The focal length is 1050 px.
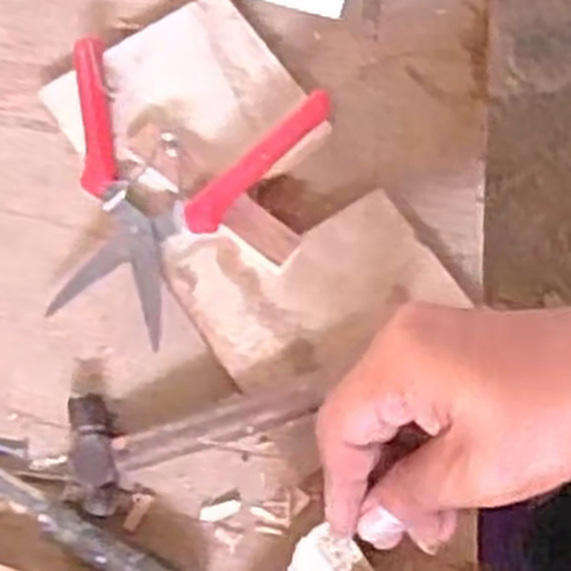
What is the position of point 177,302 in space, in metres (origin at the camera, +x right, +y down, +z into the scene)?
(-0.059, 0.009, 0.564)

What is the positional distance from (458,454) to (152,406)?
20.5 cm

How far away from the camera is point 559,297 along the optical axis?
4.184ft

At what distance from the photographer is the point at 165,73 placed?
1.954ft

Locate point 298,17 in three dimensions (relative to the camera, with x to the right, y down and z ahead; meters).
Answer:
(0.008, -0.160, 0.626)

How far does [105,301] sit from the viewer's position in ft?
1.868

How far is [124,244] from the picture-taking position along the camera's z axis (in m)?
0.559

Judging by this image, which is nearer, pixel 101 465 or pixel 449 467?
pixel 449 467

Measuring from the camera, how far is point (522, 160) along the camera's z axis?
137.2 cm

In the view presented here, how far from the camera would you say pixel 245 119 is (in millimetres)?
591

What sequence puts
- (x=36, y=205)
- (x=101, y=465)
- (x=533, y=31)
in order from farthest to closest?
(x=533, y=31)
(x=36, y=205)
(x=101, y=465)

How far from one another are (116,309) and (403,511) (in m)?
0.220

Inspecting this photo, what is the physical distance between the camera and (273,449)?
0.544m

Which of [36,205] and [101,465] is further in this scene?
[36,205]

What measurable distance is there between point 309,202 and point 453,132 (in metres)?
0.095

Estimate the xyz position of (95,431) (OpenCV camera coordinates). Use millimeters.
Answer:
(-98, 75, 533)

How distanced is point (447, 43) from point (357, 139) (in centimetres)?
8.4

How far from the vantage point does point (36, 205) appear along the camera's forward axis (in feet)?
1.933

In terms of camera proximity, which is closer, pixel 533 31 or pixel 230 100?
pixel 230 100

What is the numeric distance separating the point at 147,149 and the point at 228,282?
8.5 centimetres

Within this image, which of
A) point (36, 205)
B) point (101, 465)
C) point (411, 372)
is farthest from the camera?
point (36, 205)

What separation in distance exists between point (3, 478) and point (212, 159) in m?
0.202

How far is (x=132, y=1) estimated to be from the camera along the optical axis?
629 mm
